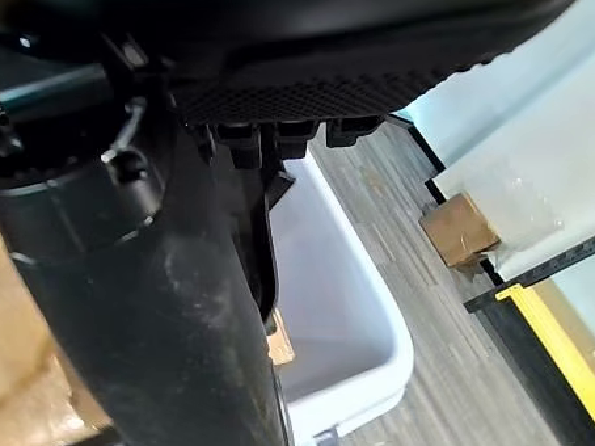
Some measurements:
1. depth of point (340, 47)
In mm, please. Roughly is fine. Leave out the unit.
52
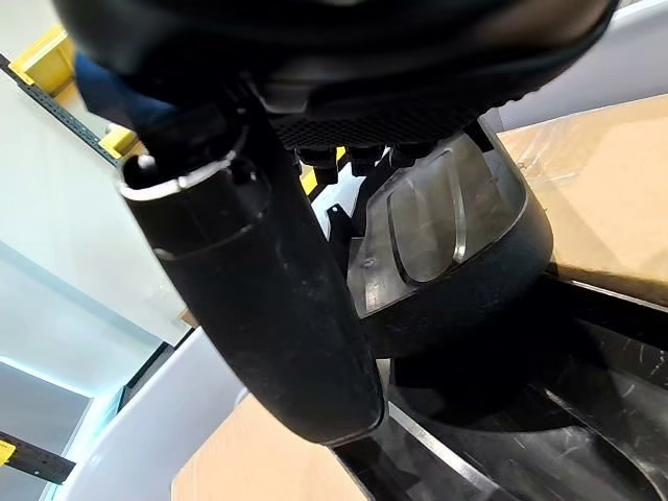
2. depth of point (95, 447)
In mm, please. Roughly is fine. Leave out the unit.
285
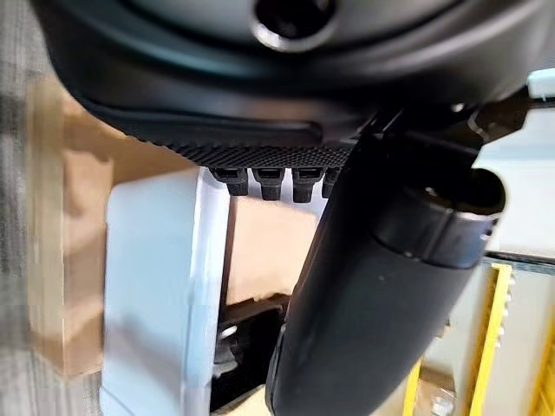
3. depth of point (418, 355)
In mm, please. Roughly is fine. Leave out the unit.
71
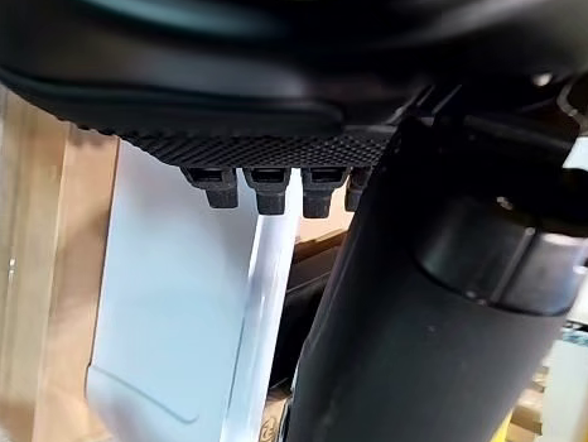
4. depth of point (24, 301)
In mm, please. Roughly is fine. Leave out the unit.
469
